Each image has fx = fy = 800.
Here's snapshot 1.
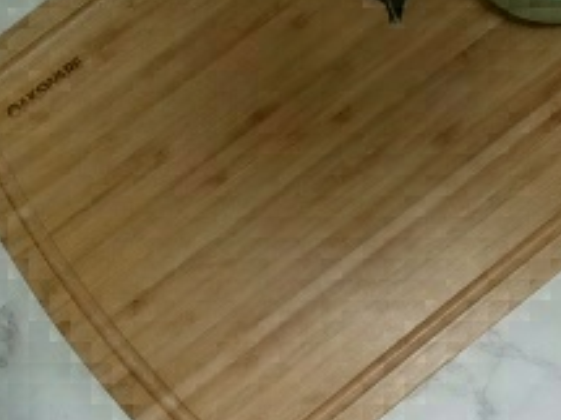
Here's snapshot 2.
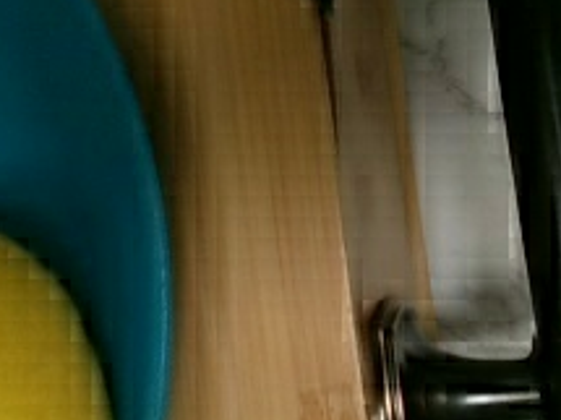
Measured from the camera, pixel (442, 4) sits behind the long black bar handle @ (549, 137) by 98 millimetres.
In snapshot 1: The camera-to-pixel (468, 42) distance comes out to 435 millimetres.
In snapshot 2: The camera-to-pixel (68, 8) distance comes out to 163 millimetres.
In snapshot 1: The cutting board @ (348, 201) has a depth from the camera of 435 millimetres.
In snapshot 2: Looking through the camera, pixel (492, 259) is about 288 millimetres away.
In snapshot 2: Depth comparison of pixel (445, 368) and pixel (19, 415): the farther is pixel (445, 368).
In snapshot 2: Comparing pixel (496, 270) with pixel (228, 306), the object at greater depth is pixel (496, 270).
